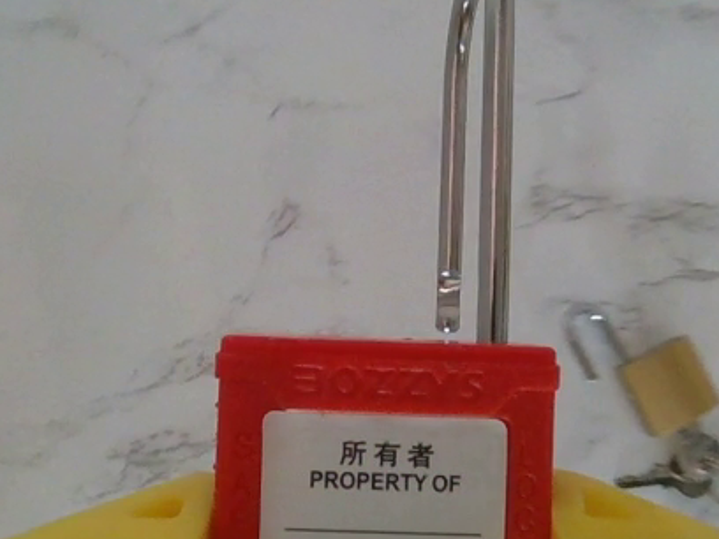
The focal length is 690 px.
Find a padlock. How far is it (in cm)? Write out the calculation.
Position in the image: (668, 384)
Edge pixels: (579, 305), (702, 416)
Size in the image = sqrt((702 - 579)^2 + (416 - 305)^2) = 166 px
Physical size: about 5.0 cm
Distance = focal length * physical size / size in the image = 690 * 5.0 / 166 = 20.8 cm
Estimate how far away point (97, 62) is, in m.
0.220
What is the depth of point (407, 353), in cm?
7.8
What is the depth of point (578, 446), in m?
0.216
